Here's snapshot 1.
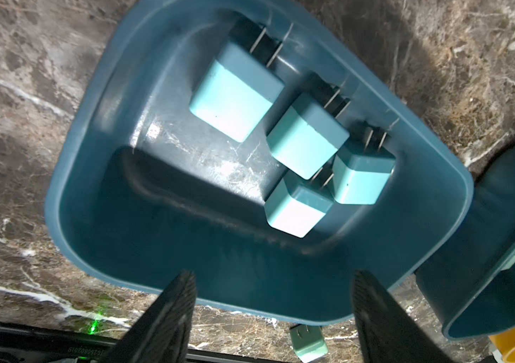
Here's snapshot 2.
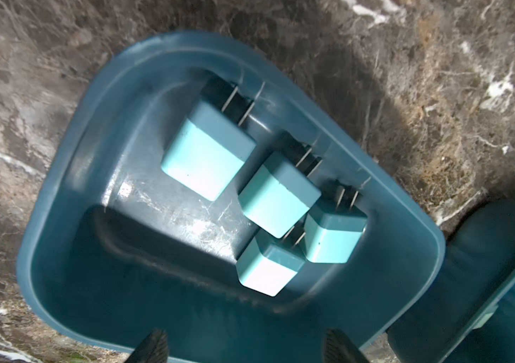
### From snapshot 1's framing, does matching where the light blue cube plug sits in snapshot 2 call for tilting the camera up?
Yes.

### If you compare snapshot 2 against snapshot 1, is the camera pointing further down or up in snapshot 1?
Down.

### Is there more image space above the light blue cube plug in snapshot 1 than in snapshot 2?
No.

